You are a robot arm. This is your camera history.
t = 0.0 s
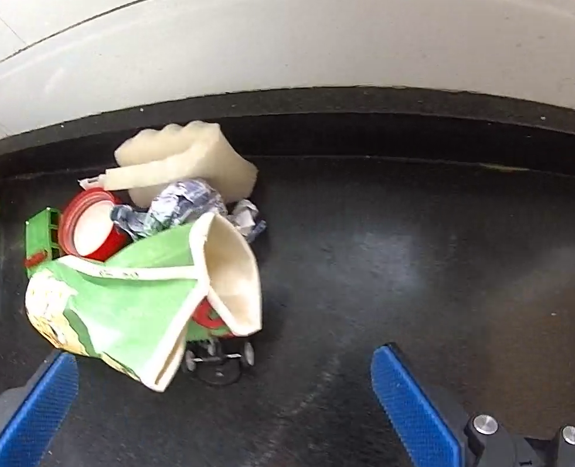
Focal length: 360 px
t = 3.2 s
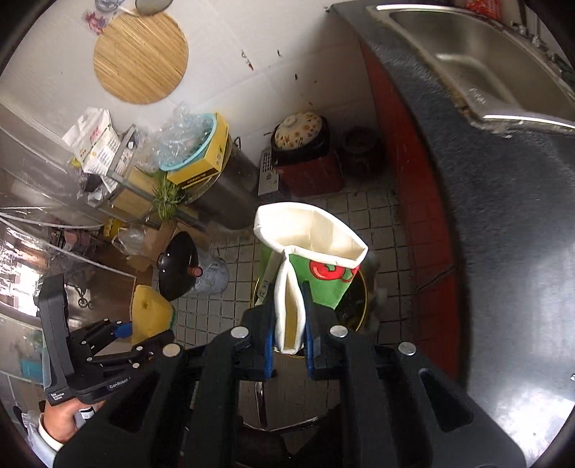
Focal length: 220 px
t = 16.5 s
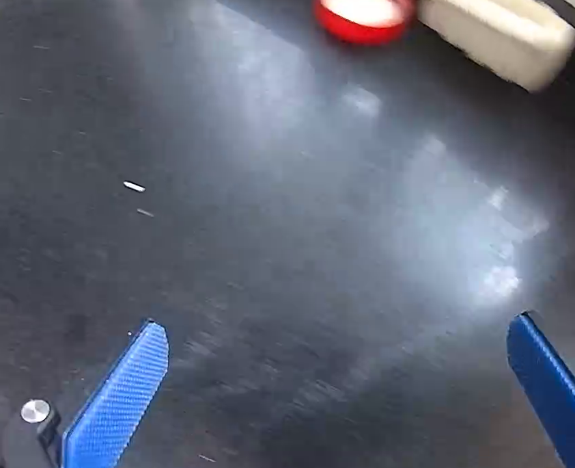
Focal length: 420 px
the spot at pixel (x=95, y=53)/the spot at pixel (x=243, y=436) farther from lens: spot at pixel (x=95, y=53)
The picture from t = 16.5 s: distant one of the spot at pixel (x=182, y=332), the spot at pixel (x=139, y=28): spot at pixel (x=139, y=28)
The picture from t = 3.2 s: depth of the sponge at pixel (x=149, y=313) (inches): 7.3
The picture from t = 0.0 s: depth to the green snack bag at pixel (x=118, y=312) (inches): 5.4
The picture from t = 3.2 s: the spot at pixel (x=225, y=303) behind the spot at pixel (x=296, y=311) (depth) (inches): 39.8
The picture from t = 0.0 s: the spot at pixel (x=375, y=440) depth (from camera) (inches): 5.9
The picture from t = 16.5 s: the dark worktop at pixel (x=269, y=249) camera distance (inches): 7.6
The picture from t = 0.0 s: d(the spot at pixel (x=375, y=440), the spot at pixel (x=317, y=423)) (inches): 1.2
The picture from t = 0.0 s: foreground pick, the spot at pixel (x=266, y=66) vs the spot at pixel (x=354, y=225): spot at pixel (x=266, y=66)
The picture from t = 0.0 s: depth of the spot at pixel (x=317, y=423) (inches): 6.2
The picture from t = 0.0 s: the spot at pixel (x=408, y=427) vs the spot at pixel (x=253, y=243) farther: spot at pixel (x=253, y=243)
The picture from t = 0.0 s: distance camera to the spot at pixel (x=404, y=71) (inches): 6.0
